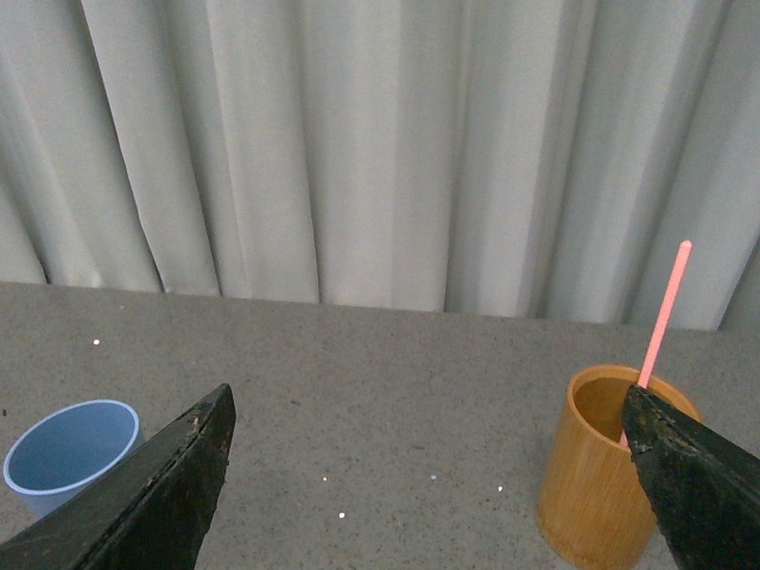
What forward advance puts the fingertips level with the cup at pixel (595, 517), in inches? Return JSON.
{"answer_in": 4.7}
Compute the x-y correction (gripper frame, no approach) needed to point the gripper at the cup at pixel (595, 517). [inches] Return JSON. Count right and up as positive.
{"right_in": 5.3, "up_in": -8.5}
